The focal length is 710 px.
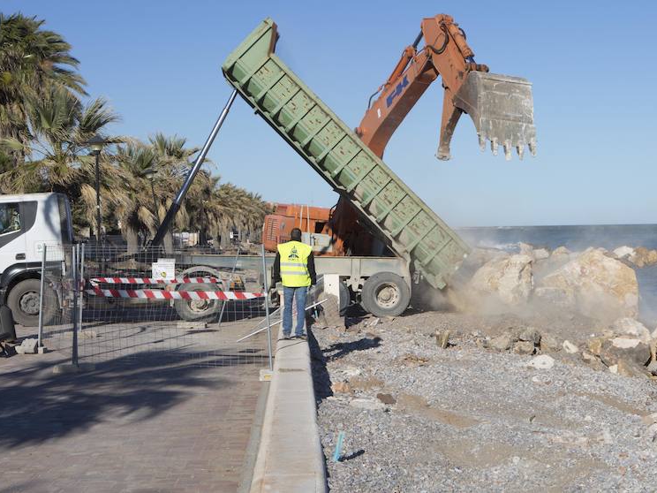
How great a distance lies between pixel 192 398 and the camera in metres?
7.96

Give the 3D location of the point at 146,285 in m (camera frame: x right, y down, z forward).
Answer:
(-3.37, 0.73, 13.18)

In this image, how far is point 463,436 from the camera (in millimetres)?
6992

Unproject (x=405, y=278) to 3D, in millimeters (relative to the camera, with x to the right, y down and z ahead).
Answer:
(1686, 703, 15457)

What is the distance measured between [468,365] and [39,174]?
1441cm

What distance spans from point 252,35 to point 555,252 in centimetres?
4514

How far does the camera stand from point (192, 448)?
6.18 m

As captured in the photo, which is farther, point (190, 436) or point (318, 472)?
point (190, 436)

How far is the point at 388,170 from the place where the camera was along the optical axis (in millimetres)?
14697

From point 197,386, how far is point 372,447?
3.08 metres

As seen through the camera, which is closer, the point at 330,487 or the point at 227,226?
the point at 330,487

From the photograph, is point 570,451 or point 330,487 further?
point 570,451

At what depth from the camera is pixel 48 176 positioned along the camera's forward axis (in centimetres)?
2046

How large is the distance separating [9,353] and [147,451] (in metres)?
5.74

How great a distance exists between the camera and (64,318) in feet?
43.7

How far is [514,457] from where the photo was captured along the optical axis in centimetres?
631

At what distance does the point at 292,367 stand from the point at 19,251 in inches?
320

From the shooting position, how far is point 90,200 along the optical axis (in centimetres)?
2122

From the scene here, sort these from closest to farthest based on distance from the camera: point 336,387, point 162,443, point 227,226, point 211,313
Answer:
1. point 162,443
2. point 336,387
3. point 211,313
4. point 227,226

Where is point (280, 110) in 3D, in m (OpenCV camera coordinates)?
(-0.97, -2.72, 14.27)

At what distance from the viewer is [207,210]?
168 ft

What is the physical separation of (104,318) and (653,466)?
1051 cm

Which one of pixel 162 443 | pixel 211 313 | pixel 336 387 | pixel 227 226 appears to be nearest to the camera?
pixel 162 443
